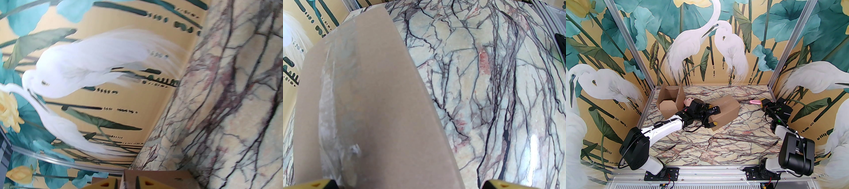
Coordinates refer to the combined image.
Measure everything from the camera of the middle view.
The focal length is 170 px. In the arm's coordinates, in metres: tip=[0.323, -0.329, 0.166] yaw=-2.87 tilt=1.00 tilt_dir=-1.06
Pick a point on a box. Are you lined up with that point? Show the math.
Box: pixel (385, 136)
Where the gripper would land if lowered vertically: (401, 186)
Error right in the picture ~ -0.005 m
Error up in the picture ~ 0.028 m
Picture right, in the arm's axes = (cos(yaw), sin(yaw)) = (cos(-2.87), sin(-2.87)) = (-0.963, -0.268)
Picture up, in the arm's axes = (-sin(yaw), cos(yaw)) = (0.268, -0.963)
Move = error right * picture right + error up * picture up = -0.005 * (-0.963, -0.268) + 0.028 * (0.268, -0.963) = (0.012, -0.026) m
Target = tip + move = (0.323, -0.329) + (0.012, -0.026) = (0.335, -0.355) m
Distance to move = sqrt(0.012**2 + (-0.026)**2) = 0.029 m
Lined up (within 0.02 m)? 0.029 >= 0.02, so no
